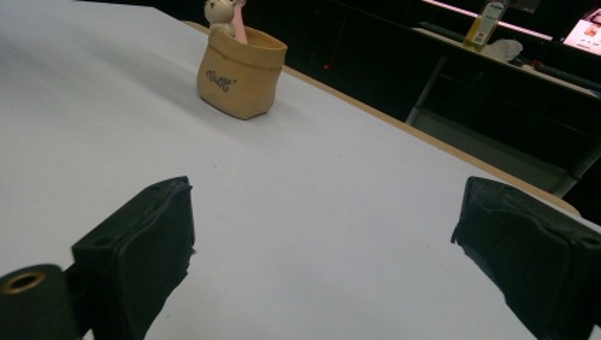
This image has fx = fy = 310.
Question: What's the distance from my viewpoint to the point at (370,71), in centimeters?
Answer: 171.3 cm

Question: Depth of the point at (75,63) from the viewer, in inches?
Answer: 12.7 in

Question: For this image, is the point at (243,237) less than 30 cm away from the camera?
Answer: Yep

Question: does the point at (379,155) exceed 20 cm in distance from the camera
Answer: Yep

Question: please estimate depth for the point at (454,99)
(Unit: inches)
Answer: 61.1 in

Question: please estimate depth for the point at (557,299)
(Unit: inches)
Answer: 2.4 in

